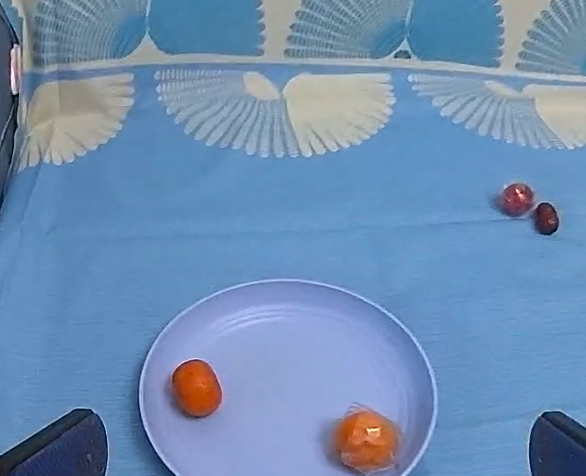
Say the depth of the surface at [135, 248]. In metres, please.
Approx. 0.560 m
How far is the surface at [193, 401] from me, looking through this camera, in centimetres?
Approx. 41.6 cm
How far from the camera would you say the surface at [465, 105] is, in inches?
Approx. 29.5 in
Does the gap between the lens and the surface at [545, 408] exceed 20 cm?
Yes
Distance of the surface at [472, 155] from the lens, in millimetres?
Approx. 679 mm
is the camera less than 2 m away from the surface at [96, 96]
Yes
